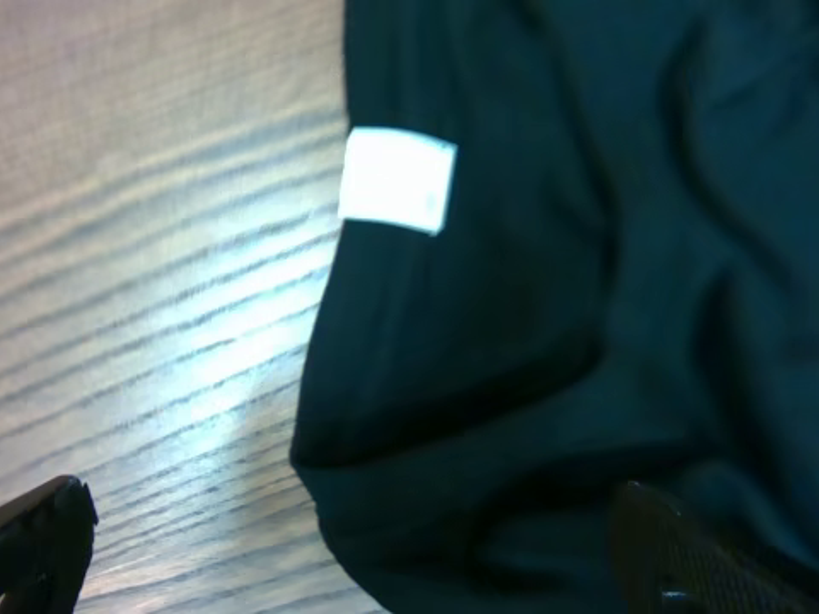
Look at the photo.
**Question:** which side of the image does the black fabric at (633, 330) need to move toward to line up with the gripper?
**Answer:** left

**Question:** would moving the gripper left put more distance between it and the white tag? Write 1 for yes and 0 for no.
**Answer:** 1

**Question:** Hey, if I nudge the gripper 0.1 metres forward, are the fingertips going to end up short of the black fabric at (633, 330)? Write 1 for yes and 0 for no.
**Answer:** 0

